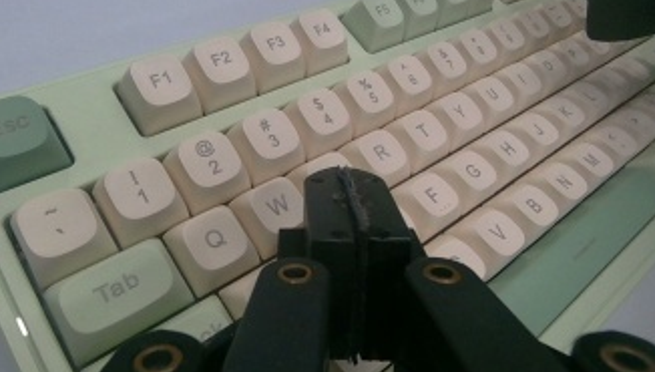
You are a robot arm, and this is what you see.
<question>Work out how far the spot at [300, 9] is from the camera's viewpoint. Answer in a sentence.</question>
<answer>The depth is 210 millimetres.</answer>
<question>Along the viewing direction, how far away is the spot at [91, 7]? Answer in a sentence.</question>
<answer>That's 175 millimetres.</answer>
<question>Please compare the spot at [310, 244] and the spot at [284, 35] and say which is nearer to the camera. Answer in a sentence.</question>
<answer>Pretty sure it's the spot at [310, 244].</answer>
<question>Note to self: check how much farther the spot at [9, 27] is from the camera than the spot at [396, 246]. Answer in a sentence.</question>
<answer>My estimate is 81 millimetres.</answer>
